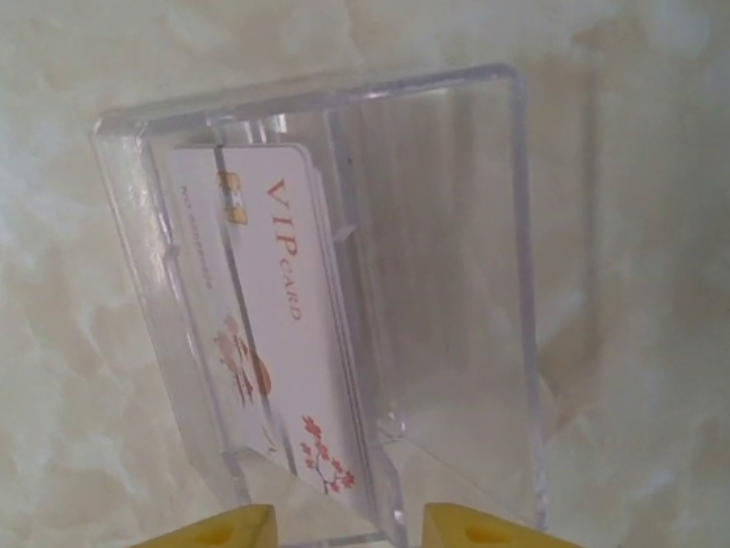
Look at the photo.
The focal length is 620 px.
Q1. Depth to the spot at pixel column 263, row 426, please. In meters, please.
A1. Roughly 0.16 meters

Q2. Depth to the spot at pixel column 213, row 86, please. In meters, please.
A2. Roughly 0.15 meters

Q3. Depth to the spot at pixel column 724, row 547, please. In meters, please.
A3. Roughly 0.25 meters

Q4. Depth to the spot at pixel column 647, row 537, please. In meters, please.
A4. Roughly 0.24 meters

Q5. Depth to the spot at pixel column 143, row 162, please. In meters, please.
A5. Roughly 0.16 meters

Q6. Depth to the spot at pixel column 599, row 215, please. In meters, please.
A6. Roughly 0.19 meters

